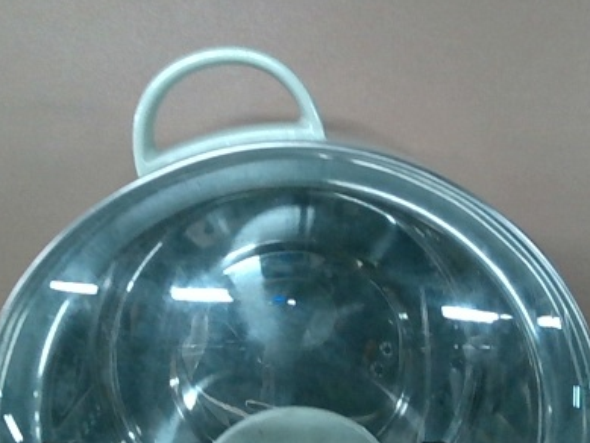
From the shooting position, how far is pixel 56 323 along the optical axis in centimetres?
23.0

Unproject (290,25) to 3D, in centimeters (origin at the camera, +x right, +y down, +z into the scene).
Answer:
(-0.3, -10.9, 33.0)

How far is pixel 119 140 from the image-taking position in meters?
0.336

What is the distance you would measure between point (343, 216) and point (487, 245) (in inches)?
2.80

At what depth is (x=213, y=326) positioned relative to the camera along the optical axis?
0.939 ft

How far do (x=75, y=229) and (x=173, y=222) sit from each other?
3.9 cm

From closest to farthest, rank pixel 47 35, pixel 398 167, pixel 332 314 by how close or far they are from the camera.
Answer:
pixel 398 167 → pixel 332 314 → pixel 47 35

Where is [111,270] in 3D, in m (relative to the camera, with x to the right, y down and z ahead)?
(-0.074, 0.020, 0.236)

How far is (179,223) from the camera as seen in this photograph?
0.791ft

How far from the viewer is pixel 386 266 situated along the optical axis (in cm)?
28.8

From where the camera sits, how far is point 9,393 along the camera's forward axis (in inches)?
8.89

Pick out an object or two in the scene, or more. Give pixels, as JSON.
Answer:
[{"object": "wire loop handle", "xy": [223, 58]}]

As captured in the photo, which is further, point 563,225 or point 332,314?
point 563,225

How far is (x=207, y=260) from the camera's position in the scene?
0.874 feet

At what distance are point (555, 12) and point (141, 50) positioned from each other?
0.765ft

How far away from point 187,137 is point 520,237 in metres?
0.197

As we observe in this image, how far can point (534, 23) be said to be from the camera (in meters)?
0.334

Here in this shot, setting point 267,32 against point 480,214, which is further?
point 267,32
